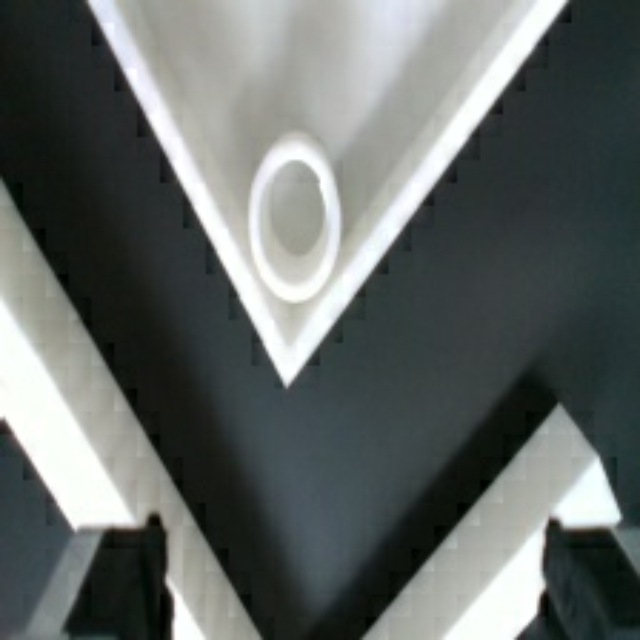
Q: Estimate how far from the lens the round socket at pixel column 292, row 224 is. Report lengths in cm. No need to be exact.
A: ~18 centimeters.
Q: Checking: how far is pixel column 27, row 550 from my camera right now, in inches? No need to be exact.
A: ~8 inches.
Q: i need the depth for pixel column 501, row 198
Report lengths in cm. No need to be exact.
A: ~18 centimeters.
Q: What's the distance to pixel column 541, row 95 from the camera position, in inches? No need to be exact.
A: ~7 inches.
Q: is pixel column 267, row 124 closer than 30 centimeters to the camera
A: Yes.
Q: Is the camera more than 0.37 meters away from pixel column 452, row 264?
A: No.
